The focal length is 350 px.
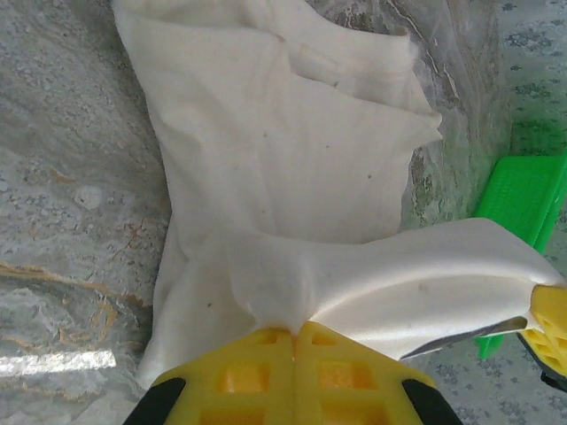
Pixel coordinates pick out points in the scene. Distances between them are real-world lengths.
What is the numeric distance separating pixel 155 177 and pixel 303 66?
0.362 feet

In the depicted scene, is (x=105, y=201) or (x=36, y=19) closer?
(x=36, y=19)

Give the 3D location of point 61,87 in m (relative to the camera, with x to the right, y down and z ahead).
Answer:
(-0.084, -0.046, 0.127)

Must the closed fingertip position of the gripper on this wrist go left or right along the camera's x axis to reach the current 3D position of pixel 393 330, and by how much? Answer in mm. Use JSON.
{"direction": "right", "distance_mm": 37}

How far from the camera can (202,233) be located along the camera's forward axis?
0.171 m

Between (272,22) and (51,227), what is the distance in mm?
142

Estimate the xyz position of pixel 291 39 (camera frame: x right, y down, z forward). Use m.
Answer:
(0.002, -0.097, 0.193)

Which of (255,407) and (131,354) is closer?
(255,407)

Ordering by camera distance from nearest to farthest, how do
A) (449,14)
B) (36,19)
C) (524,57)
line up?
(36,19) → (449,14) → (524,57)

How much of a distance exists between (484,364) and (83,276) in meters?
0.810

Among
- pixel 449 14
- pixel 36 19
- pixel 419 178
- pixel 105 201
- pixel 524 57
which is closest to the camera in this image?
pixel 36 19

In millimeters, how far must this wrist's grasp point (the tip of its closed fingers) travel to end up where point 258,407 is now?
36

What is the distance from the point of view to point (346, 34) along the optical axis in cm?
22.2

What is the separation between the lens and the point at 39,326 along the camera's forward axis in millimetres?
147

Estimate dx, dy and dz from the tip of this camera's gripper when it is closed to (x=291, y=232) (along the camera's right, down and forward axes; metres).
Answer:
(0.001, -0.022, 0.133)

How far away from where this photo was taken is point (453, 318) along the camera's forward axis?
0.149m

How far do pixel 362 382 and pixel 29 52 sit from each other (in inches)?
5.69

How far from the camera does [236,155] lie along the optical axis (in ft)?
0.593

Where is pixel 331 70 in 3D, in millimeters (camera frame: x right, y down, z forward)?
(29, -93, 225)

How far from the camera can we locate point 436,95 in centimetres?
35.3

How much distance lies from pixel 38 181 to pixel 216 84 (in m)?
0.083

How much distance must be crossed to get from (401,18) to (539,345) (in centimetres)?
25.2

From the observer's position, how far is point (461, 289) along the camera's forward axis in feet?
0.522

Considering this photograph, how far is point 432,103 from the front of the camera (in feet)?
1.160

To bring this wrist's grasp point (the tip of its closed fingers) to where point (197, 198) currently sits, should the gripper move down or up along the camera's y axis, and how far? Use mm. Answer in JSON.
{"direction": "up", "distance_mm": 42}

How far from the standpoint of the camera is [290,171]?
21.9 cm
